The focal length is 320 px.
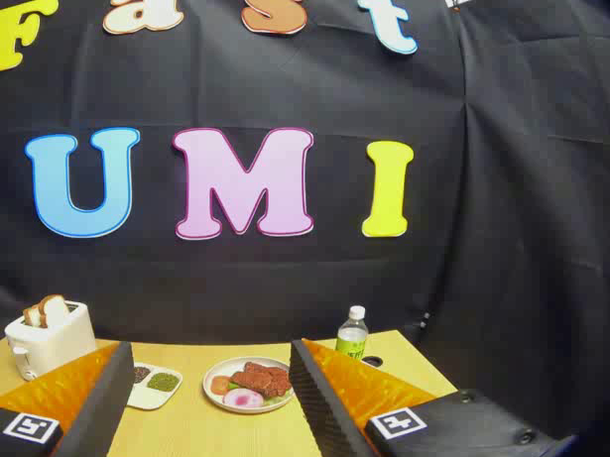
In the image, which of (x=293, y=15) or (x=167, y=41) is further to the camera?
(x=293, y=15)

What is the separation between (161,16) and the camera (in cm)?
68.3

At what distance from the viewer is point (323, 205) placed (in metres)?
0.91

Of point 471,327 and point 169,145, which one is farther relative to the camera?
point 471,327

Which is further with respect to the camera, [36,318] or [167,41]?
[167,41]

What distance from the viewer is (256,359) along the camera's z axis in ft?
2.33

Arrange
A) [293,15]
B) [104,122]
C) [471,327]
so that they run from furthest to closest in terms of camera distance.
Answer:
[471,327]
[293,15]
[104,122]

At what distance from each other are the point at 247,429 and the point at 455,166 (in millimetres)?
1093

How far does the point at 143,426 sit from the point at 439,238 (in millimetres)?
1054

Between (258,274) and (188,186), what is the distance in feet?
1.07

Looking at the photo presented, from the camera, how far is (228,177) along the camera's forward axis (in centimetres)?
81.1

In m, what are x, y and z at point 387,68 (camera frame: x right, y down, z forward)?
(0.313, -0.590, 0.943)

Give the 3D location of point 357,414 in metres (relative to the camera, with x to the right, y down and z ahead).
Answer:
(0.022, 0.067, 0.087)

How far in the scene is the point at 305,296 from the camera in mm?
929

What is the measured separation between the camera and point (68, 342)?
52.6 cm

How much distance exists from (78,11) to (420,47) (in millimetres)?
1180

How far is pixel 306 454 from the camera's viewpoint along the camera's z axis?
0.42m

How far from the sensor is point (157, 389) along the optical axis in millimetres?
550

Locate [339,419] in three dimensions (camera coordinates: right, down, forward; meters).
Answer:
(0.016, 0.068, 0.085)

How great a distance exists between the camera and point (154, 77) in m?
0.71

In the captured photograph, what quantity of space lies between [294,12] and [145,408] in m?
1.27

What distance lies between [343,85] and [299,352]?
0.94 m

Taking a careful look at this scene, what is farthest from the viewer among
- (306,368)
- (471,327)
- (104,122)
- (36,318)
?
(471,327)
